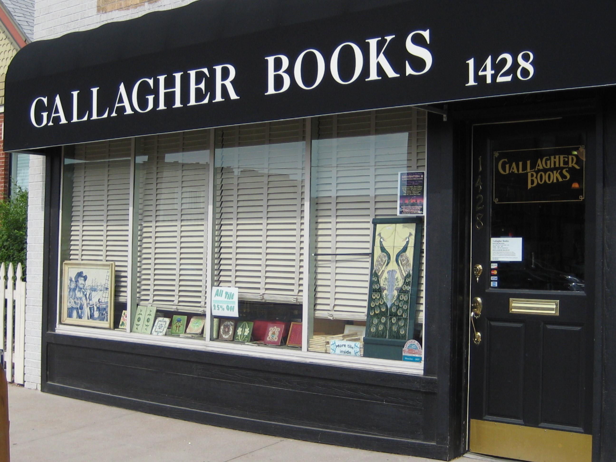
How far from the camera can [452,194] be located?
200 inches

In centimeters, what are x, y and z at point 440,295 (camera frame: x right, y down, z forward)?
(100, 49, 513)

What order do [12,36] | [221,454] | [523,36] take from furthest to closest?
[12,36] > [221,454] > [523,36]

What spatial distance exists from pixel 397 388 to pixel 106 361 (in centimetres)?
332

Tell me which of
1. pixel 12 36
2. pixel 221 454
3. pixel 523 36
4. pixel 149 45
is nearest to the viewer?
pixel 523 36

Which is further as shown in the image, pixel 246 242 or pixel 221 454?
pixel 246 242

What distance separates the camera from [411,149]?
5465mm

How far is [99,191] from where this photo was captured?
24.4 ft

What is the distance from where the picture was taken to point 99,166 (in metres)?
7.44

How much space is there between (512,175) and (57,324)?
5183 mm

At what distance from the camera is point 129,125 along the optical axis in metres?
6.46

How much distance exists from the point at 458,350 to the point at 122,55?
4.14 m

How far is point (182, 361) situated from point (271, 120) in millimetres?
2507

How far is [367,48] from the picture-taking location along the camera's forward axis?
508cm

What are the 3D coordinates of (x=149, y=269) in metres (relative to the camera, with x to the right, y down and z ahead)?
(-1.65, 0.40, 7.05)

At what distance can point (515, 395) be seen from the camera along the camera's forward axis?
196 inches

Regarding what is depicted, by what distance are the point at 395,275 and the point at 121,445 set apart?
2.68 m

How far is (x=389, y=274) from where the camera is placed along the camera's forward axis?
557 centimetres

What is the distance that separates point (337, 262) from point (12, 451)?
3111mm

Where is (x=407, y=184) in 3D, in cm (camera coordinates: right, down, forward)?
(80, -37, 543)

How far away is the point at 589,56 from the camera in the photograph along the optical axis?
4.23m

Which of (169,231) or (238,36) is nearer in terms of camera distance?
(238,36)

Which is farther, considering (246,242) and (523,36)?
(246,242)
